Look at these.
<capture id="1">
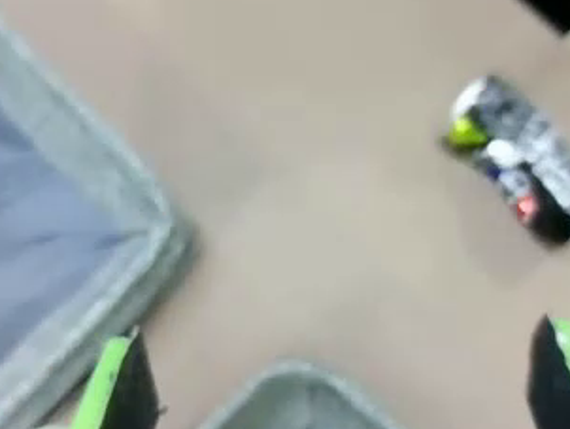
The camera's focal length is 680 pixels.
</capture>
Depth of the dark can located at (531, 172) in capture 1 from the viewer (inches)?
15.5 in.
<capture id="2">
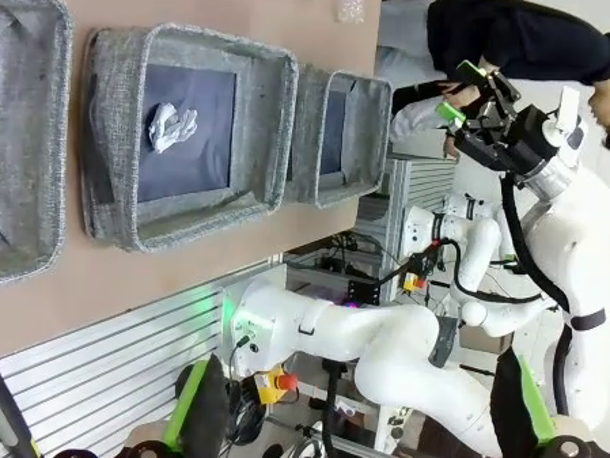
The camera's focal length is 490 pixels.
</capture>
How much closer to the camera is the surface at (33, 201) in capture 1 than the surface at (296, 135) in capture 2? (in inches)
12.9 in.
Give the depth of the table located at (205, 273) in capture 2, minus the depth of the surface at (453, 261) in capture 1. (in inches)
10.5 in.
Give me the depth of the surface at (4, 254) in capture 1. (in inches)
16.3 in.
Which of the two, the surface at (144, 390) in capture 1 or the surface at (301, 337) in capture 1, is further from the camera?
The surface at (301, 337) in capture 1.
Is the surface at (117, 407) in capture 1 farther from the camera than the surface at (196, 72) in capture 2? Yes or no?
No.
